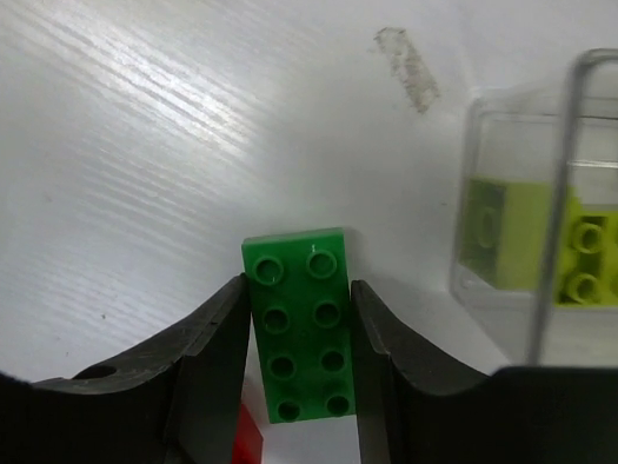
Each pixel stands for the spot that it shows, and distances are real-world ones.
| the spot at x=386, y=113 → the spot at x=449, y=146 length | 2.5 cm |
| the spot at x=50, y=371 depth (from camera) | 16.9 cm |
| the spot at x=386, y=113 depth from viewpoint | 15.6 cm |
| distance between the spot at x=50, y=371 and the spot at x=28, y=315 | 2.2 cm |
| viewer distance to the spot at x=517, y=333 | 17.4 cm |
